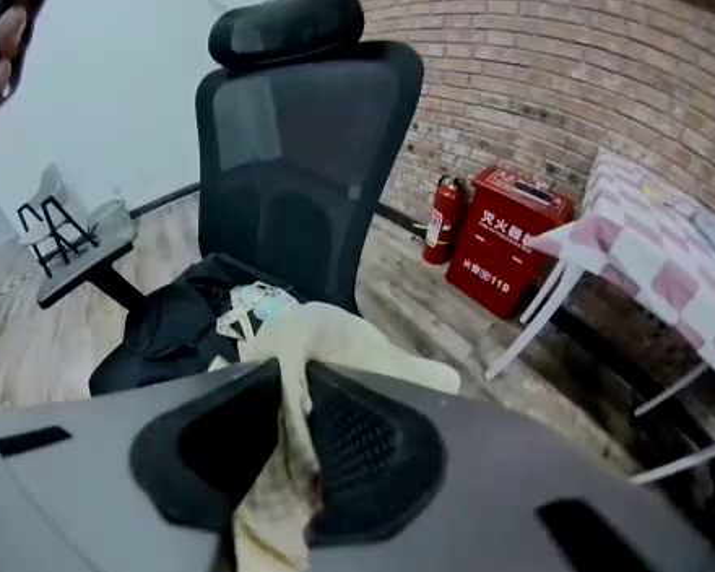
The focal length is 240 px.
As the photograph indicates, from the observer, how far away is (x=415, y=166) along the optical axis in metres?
1.177

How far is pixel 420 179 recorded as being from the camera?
120.4 cm

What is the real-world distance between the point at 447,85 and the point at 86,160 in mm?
2371

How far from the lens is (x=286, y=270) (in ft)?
1.594

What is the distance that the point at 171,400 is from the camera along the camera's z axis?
0.059 metres

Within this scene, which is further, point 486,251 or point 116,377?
point 486,251

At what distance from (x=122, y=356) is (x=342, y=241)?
556 mm

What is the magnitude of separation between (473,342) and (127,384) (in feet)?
3.691

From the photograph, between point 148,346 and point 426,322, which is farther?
point 426,322

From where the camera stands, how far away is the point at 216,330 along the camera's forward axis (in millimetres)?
480

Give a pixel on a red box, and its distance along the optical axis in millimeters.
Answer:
[514,236], 832 millimeters

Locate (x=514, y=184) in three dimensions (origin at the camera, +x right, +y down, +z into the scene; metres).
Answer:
(0.577, -0.335, 0.799)

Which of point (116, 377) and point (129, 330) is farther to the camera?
point (129, 330)

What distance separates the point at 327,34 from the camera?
273 mm

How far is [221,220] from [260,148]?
0.638 ft

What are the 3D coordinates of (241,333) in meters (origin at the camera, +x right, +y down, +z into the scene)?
(-0.244, 0.110, 0.491)

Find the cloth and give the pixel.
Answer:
[281, 512]

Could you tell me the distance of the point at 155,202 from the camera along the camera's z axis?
5.135ft

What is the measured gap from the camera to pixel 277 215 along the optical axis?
0.445m
